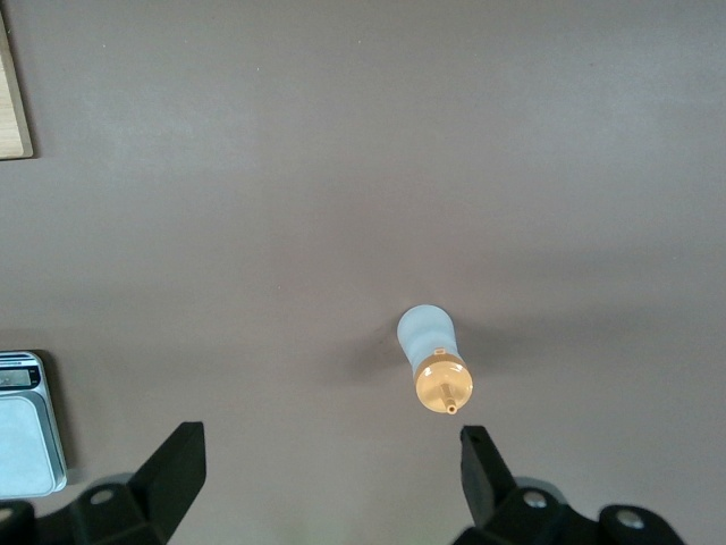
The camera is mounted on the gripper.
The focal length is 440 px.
Compute the depth of the point at (313, 391) in camera coordinates. In inches, please. Use a full sentence. -> The point at (313, 391) sits 23.0 inches from the camera.
Any idea how far the point at (397, 283) is from the point at (543, 234)? In inches, please. Use a full sentence. -> The point at (397, 283) and the point at (543, 234) sit about 7.4 inches from each other.
How far does the point at (260, 181) sit from the point at (100, 66)? In inches, please. Use a full sentence. -> In the real scene, the point at (100, 66) and the point at (260, 181) are separated by 8.7 inches, point to point.
What's the z-distance of the point at (100, 66) from the camera? In inches, please. Use a full sentence. -> The camera sees the point at (100, 66) at a depth of 19.6 inches.
